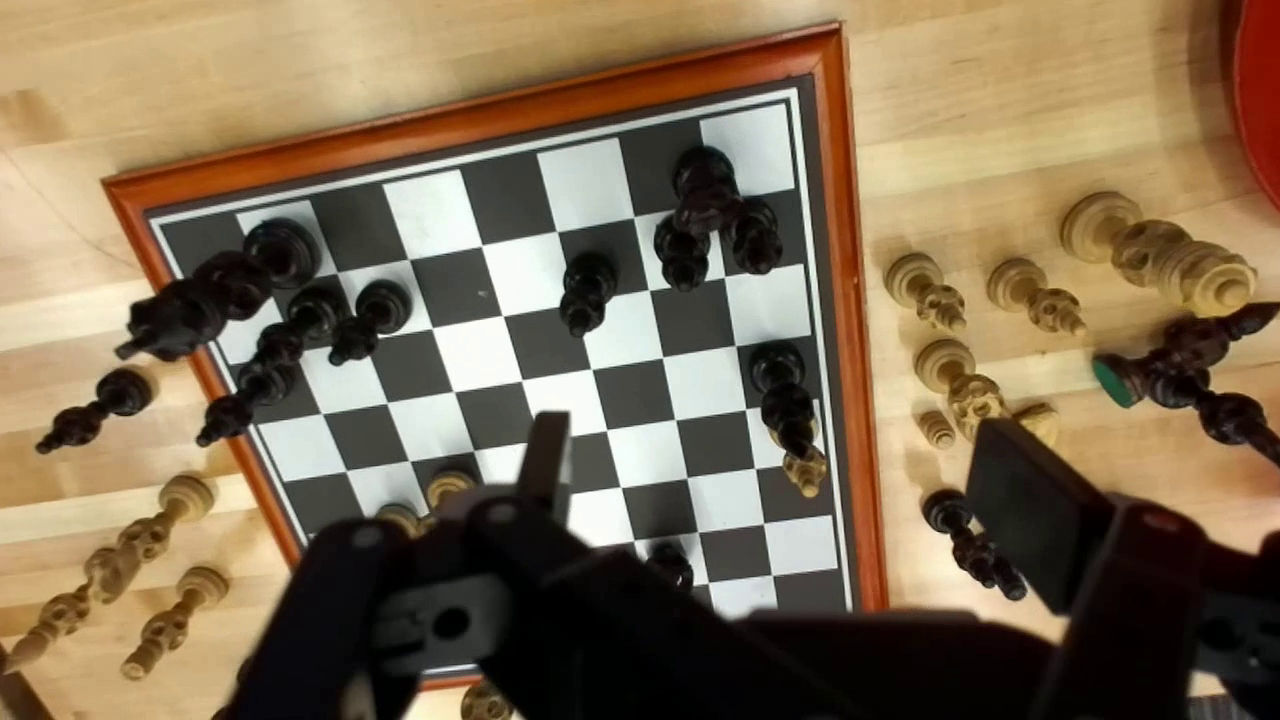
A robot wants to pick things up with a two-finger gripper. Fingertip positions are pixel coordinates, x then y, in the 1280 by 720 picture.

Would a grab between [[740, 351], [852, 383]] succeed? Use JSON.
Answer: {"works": false, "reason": "slips"}

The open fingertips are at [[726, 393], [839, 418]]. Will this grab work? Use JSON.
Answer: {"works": true}

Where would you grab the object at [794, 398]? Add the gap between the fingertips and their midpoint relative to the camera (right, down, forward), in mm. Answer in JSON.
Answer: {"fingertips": [[756, 432], [829, 413]], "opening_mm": 37, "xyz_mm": [76, 31, 368]}

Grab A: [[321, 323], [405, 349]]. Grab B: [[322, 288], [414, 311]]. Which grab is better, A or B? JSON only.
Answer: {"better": "A", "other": "slips"}

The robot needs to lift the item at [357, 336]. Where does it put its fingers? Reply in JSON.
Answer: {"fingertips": [[358, 381], [371, 274]]}

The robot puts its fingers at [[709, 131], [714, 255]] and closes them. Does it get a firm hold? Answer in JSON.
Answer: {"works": true}

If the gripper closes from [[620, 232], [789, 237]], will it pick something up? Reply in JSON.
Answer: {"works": false, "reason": "slips"}

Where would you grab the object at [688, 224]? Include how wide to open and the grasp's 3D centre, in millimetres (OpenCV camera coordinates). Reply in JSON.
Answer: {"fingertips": [[651, 209], [761, 185]], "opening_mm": 48, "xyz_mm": [28, -70, 317]}

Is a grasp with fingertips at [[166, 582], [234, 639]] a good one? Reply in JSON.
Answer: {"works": false, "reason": "misses"}

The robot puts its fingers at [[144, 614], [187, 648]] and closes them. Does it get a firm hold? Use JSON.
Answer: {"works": true}

